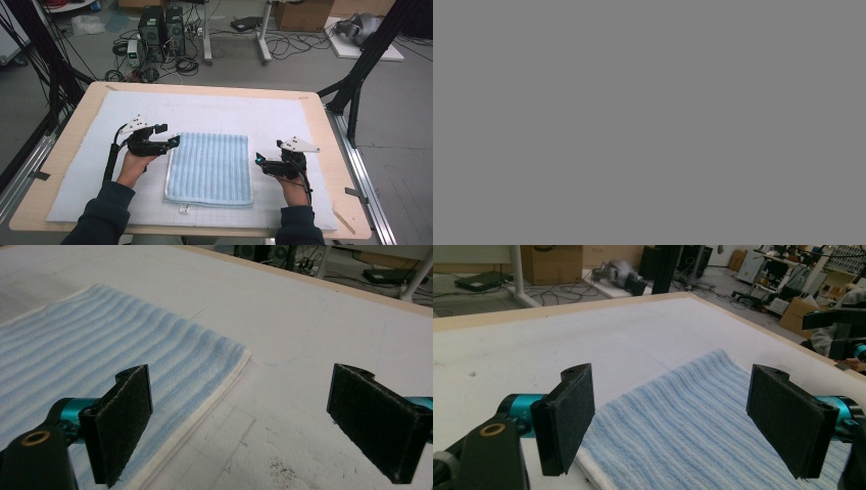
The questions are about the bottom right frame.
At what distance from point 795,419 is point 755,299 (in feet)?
12.310

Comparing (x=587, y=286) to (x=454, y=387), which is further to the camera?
(x=587, y=286)

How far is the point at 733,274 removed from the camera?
14.795 ft

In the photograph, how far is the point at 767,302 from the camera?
327.1 centimetres

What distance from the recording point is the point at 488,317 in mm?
306

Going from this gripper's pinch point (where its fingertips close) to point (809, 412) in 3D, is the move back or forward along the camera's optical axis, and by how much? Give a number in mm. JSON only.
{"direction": "back", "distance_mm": 48}

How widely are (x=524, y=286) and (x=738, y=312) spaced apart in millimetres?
2489

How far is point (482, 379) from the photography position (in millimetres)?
210

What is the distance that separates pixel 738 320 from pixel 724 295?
3213mm

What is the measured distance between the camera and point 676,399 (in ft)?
0.822

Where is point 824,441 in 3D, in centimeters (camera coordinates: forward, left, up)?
(6.3, -5.0, -2.1)

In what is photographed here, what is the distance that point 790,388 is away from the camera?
0.076 metres

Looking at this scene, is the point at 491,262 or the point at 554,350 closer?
the point at 554,350

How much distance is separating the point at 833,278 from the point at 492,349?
15.575ft

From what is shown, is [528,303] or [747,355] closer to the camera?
[747,355]

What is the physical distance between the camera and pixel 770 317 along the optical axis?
3.030 meters

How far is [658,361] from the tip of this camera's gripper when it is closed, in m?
0.194

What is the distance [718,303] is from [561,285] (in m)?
1.985

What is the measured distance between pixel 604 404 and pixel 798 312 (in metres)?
3.076

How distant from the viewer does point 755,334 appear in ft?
1.606

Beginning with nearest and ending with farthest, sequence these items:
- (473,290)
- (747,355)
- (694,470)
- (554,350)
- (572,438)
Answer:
(572,438), (694,470), (554,350), (747,355), (473,290)

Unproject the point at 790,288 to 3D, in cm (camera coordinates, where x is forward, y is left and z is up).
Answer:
(319.6, -203.8, 115.2)

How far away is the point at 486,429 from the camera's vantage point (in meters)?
0.062

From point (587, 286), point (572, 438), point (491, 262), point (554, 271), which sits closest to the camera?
point (572, 438)

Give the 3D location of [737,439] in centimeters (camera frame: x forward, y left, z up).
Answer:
(22.3, -8.8, -7.3)

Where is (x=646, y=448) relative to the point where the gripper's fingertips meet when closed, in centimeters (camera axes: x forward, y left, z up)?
(7.7, 1.2, -6.2)

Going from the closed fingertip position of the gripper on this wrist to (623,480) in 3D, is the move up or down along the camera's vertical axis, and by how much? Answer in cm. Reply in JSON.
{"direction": "down", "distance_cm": 7.6}
